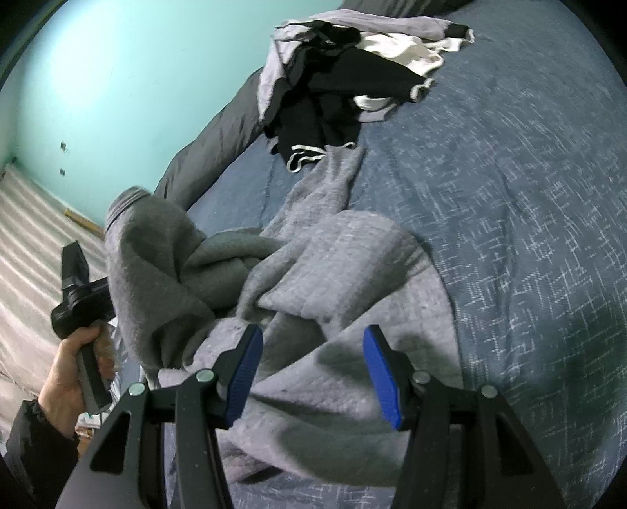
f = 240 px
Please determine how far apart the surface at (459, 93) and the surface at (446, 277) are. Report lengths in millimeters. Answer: approximately 227 mm
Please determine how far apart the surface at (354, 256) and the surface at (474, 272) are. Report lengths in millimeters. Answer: approximately 79 mm
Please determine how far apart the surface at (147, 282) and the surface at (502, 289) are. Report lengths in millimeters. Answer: approximately 248 mm
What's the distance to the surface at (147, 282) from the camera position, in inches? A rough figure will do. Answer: approximately 6 in
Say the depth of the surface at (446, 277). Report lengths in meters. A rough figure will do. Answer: approximately 0.14 m
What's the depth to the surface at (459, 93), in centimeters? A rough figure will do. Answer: approximately 18 cm
